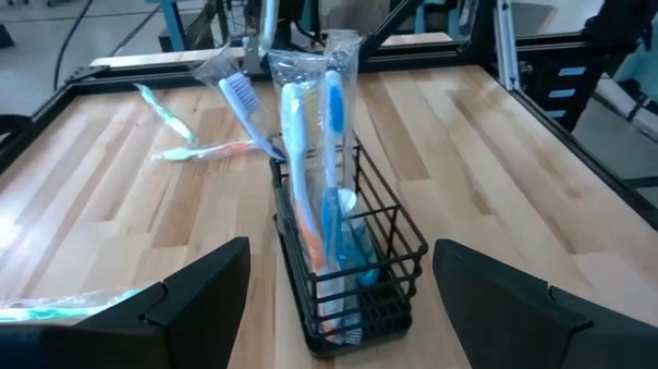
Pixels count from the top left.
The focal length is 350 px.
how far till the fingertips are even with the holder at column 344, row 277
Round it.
3 in

